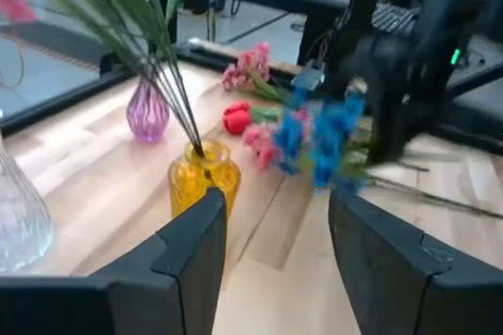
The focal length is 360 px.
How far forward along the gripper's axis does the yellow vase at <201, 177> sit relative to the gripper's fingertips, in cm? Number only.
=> 20.4
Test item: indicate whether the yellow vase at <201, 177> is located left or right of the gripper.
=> left
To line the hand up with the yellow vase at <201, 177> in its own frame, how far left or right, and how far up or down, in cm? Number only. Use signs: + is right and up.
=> -5.3, -9.0
